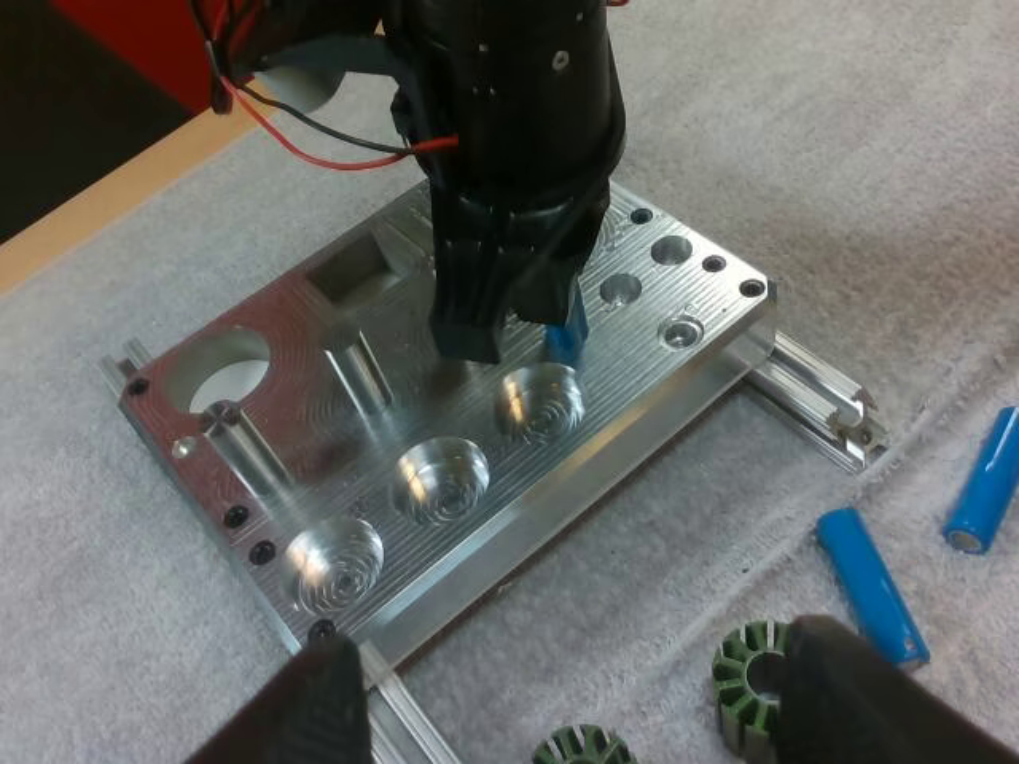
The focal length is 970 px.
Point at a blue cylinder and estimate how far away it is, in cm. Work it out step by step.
Location: (886, 621)
Edge pixels: (831, 513), (908, 665)
Size in pixels = √((908 − 831)² + (665 − 513)²) = 170 px
Physical size ≈ 6.4 cm
Distance from the camera = focal length × physical size ÷ size in pixels = 970 × 6.4 ÷ 170 = 36.5 cm
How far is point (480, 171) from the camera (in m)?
0.307
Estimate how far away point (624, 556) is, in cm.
41.2
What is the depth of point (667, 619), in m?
0.392
